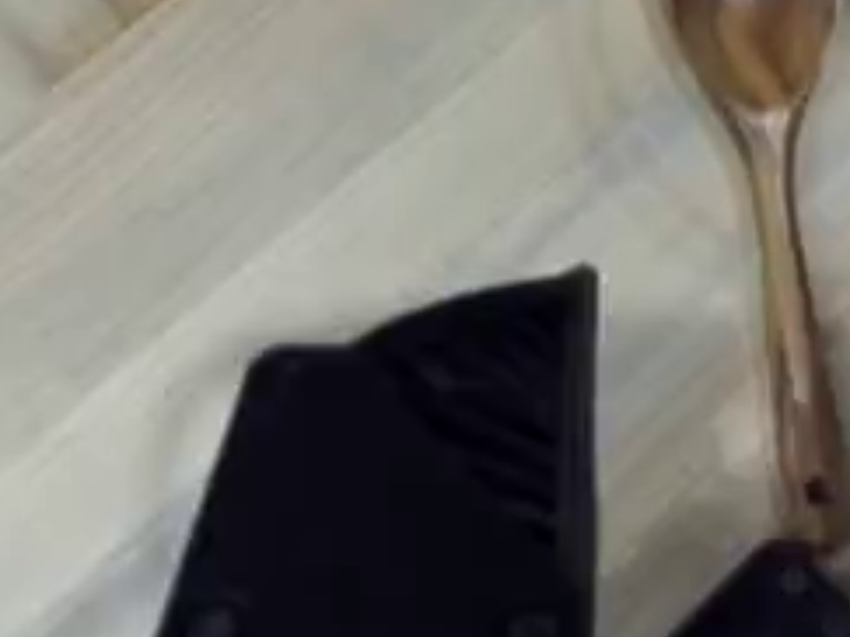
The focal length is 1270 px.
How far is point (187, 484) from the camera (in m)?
0.434
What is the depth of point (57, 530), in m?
0.426
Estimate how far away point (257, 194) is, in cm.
45.0
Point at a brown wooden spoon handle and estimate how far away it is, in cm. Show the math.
Position in the image: (802, 404)
Opposite edges: (759, 125), (820, 548)
Span in pixels = √((820 - 759)² + (548 - 125)²) = 427 px
Actual span ≈ 15.2 cm
Distance = focal length × actual span / span in pixels = 1270 × 15.2 / 427 = 45.2 cm
